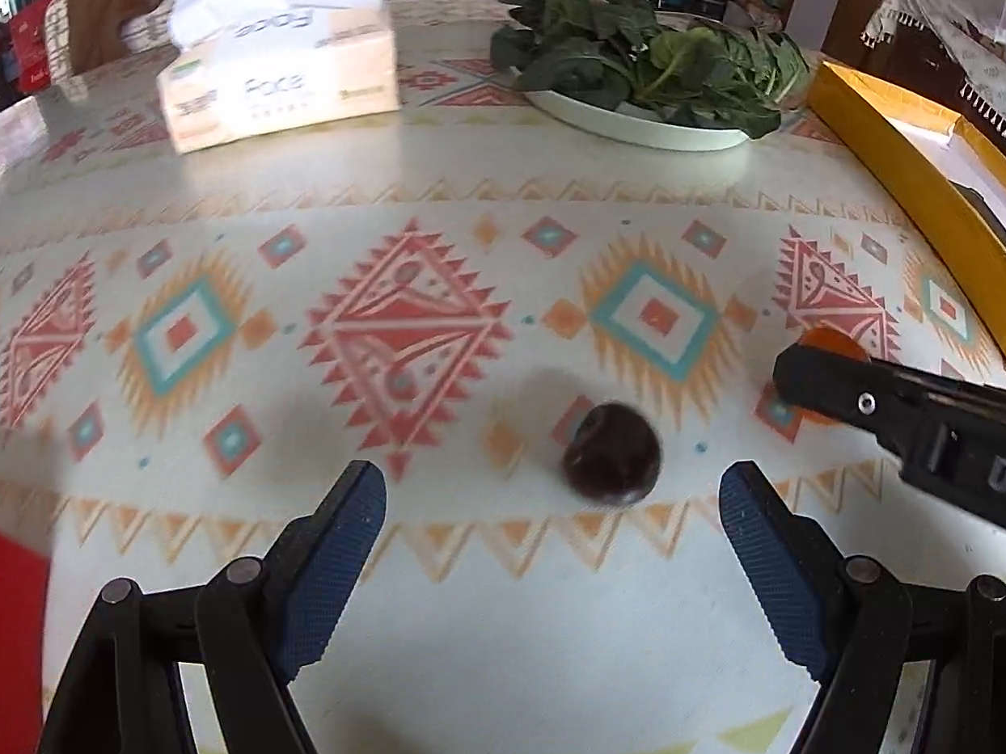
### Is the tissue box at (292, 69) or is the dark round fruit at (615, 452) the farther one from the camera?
the tissue box

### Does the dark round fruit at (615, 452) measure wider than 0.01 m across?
yes

